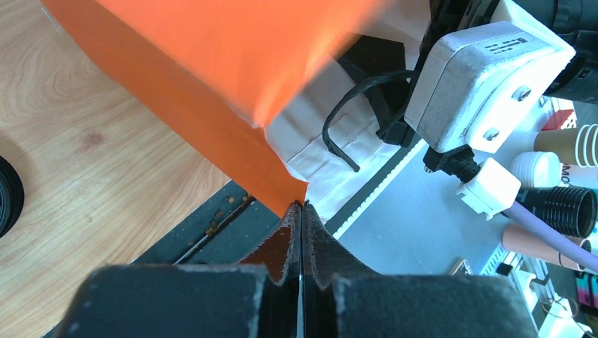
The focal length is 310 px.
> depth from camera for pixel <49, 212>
About 27.1cm.
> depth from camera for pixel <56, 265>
About 27.7cm.
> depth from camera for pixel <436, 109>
About 11.7cm.
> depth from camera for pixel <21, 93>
About 25.4cm.
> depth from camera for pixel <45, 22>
About 25.8cm.
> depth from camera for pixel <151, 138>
About 30.7cm.
